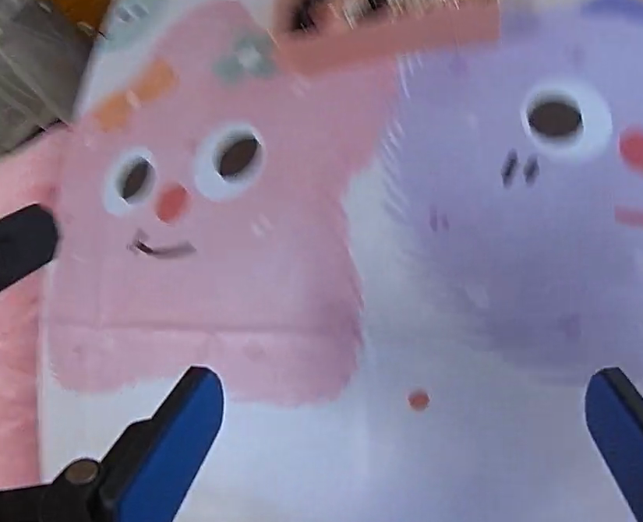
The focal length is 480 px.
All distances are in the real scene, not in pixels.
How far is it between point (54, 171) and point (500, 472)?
0.745 meters

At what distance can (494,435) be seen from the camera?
0.258 meters

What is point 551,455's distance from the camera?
0.242 meters

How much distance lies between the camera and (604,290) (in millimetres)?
254

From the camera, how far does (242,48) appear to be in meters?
0.414

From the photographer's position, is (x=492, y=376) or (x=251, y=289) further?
(x=251, y=289)

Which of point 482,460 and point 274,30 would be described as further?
point 274,30

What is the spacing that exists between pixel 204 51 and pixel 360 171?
228mm

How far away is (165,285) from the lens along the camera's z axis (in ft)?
1.210

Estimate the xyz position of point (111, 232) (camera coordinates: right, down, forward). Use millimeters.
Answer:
(-193, -24, 407)

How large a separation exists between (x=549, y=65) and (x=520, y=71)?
0.077 ft

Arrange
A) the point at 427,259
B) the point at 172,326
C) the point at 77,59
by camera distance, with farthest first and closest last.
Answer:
the point at 77,59 → the point at 172,326 → the point at 427,259

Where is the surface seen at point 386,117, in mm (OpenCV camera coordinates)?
(46, -106, 338)

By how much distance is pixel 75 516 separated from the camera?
2.58 inches

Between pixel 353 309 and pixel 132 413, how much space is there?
0.202m

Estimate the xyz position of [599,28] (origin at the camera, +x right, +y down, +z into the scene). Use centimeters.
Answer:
(21.4, -18.6, 29.7)

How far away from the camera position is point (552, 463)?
241mm

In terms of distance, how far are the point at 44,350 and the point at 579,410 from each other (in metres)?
0.455

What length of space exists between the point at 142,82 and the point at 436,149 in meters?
0.323

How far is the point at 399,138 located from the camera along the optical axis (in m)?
0.330

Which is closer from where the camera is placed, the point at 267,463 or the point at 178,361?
the point at 267,463

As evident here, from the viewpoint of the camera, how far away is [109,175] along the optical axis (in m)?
0.430

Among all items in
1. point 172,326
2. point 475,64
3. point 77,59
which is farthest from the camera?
point 77,59
